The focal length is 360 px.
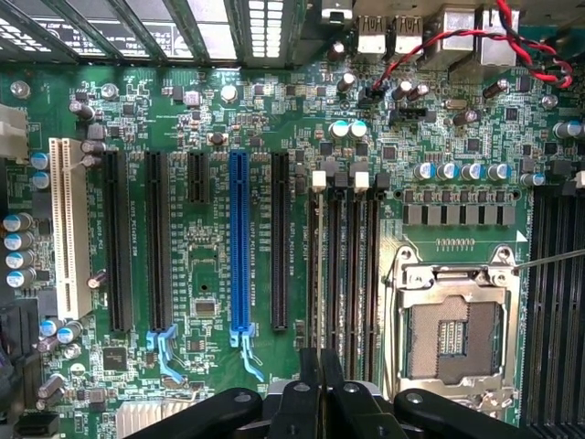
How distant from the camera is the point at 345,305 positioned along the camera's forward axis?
0.641 feet

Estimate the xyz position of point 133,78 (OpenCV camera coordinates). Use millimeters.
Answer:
(-79, -73, 179)

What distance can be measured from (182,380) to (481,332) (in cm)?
16.5

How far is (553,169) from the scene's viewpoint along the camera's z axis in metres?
0.193

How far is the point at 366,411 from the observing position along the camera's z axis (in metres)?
0.098

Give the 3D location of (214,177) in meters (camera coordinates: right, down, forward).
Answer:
(-0.040, -0.024, 0.186)

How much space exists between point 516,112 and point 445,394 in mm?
161

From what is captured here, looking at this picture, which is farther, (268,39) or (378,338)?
(378,338)

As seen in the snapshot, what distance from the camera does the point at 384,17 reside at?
168mm

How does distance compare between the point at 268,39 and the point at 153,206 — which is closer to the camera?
the point at 268,39

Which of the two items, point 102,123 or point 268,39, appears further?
point 102,123

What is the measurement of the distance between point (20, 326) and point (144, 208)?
0.083m

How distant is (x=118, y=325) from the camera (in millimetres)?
183

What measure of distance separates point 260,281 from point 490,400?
14.8 cm

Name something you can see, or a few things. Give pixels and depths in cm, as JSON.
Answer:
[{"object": "open processor socket", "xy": [452, 333], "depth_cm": 20.0}]

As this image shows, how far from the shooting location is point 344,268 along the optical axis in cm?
19.4

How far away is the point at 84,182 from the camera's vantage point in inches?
6.99

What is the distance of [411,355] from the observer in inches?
7.84
